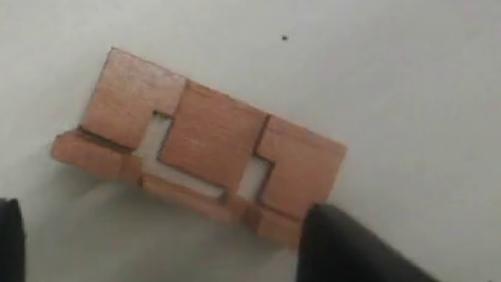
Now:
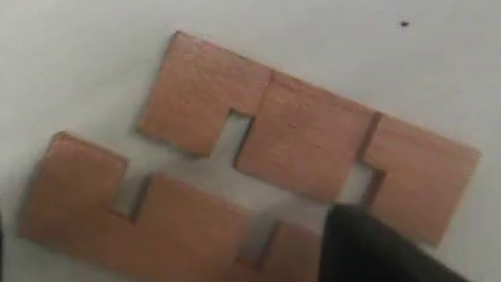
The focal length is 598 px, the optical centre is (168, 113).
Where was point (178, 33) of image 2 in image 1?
[113, 49]
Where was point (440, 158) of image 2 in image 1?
[318, 146]
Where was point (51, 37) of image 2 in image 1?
[8, 58]
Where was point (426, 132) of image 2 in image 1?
[306, 127]
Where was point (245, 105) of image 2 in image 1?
[167, 108]
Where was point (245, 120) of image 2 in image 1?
[167, 120]
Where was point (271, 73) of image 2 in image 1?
[186, 82]
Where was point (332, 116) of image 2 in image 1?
[234, 116]
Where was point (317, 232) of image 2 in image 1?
[227, 211]
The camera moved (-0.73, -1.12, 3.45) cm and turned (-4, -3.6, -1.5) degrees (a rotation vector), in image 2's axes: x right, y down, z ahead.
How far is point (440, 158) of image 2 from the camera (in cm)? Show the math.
Same point in image 1: (318, 146)
Lens distortion: small
Corrected for the turn = (318, 146) rotated by (4, 3.6, 1.5) degrees = (358, 109)
Shift in x = 358 - 440 = -82 px
Pixels from centre = 358 - 168 = 190 px
Depth = (focal length × move right - pixels from centre × move ahead) / shift = (598 × (-0.73) - 190 × 3.45) / (-82) = (-436.54 - 655.5) / (-82) = -1092.04 / (-82) = 13.3 cm
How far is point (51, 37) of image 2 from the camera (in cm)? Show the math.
Same point in image 1: (8, 58)
Lens distortion: small
Corrected for the turn = (8, 58) rotated by (4, 3.6, 1.5) degrees = (48, 13)
Shift in y = 13 - 37 = -24 px
Pixels from centre = 13 - 113 = -100 px
Depth = (focal length × move down - pixels from centre × move ahead) / shift = (598 × (-1.12) - (-100) × 3.45) / (-24) = (-669.76 - (-345)) / (-24) = -324.76 / (-24) = 13.5 cm
